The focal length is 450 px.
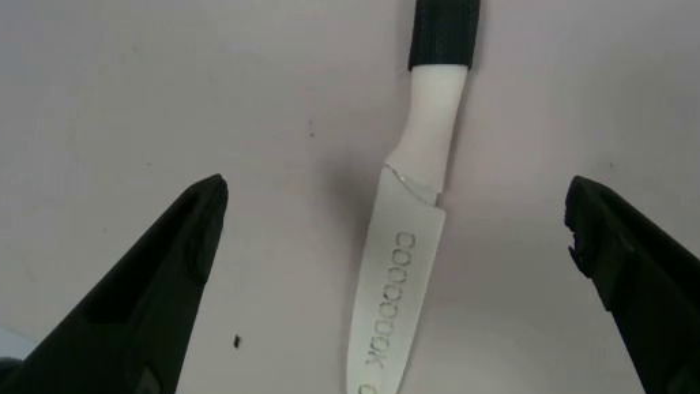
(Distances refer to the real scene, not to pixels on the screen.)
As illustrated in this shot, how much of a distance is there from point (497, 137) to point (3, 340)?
22.4cm

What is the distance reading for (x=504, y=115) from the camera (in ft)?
0.502

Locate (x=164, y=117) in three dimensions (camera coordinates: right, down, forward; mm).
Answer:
(-69, -29, 168)

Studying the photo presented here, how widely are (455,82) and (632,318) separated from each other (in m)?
0.090

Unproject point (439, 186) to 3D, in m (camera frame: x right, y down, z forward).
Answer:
(0.031, -0.004, 0.155)

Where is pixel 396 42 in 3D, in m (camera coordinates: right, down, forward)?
(0.016, -0.053, 0.153)

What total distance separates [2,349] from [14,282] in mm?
32

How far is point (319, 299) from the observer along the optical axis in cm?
17.2

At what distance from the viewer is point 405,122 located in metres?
0.155

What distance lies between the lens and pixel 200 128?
167 mm

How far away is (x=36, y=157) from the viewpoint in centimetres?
17.8

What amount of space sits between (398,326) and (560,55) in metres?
0.111

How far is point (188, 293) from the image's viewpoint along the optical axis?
94mm

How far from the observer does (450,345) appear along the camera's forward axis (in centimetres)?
16.9

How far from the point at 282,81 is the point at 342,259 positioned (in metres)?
0.069

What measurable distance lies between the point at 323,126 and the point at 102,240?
0.329 ft

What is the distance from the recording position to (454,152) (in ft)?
0.514

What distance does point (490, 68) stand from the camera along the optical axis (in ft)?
0.496
